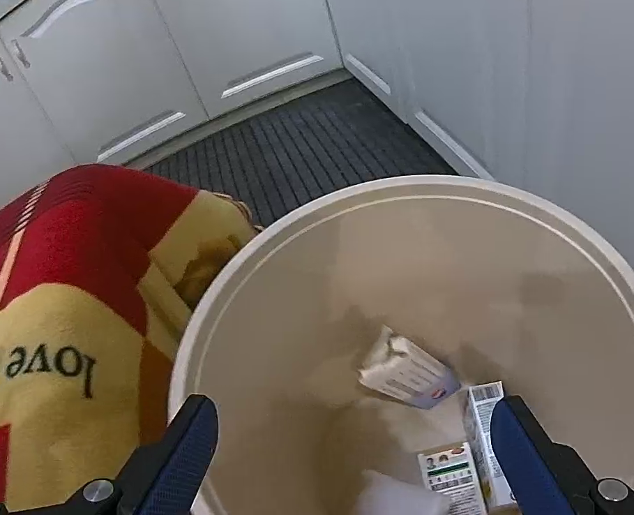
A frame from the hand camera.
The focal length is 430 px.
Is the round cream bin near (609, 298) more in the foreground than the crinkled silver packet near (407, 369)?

Yes.

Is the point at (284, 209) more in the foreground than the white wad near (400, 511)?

No.

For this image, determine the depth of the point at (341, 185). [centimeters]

Roughly 100.0 centimeters.

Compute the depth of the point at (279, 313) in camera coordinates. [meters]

Roughly 0.293 meters.

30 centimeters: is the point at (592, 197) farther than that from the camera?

Yes.

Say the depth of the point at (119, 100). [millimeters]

Roughly 1169 millimeters.

